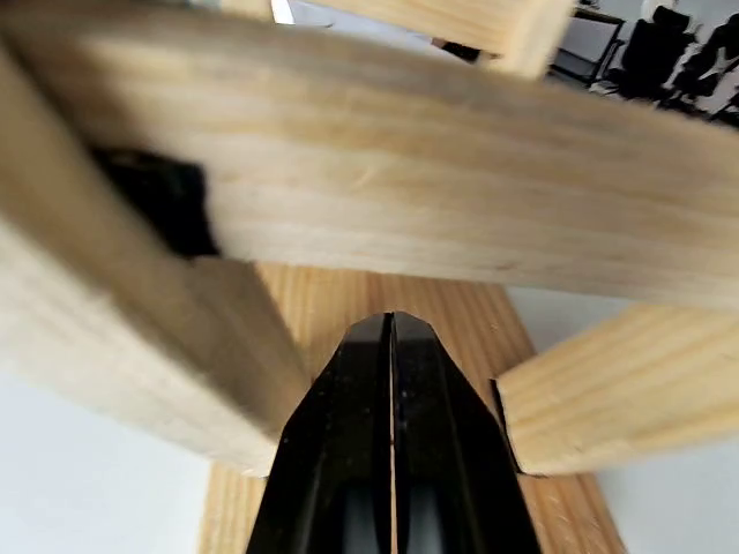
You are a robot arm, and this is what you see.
**Question:** Camera-to-surface at (605, 142) range? [inches]
**Answer:** 1.9in.

**Question:** Camera-to-surface at (576, 468) range? [inches]
**Answer:** 4.9in.

**Question:** Camera-to-surface at (561, 466) range? [inches]
**Answer:** 5.0in.

**Question:** Camera-to-surface at (140, 98) range? [inches]
**Answer:** 1.5in.

